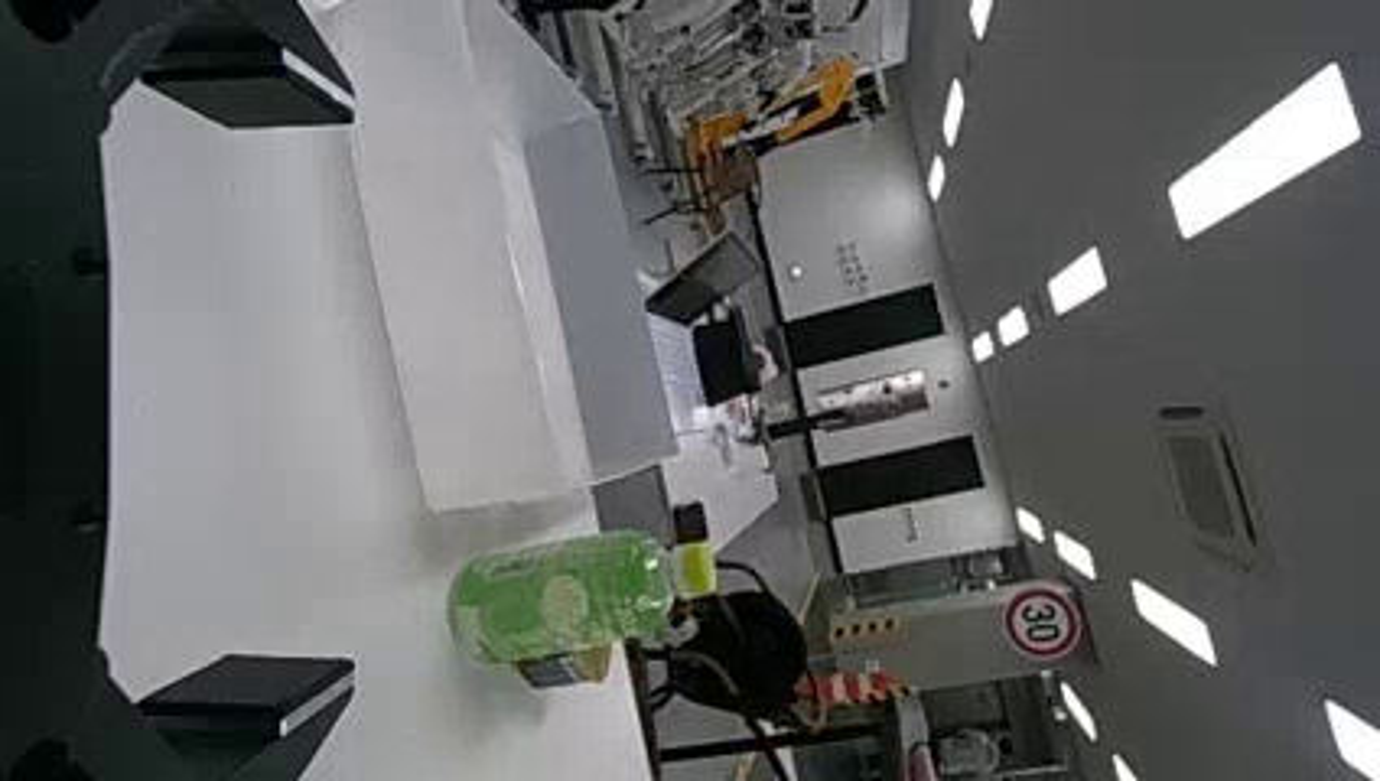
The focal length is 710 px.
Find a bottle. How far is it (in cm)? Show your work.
Location: (577, 593)
Opposite edges: (449, 619), (714, 569)
Size in the image = √((714 − 449)² + (619 − 569)²) = 270 px
Real size ≈ 15.9 cm
Depth = focal length × real size ÷ size in the image = 710 × 15.9 ÷ 270 = 41.8 cm
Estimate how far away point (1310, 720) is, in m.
3.432
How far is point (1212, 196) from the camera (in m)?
3.000
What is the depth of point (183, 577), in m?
0.265
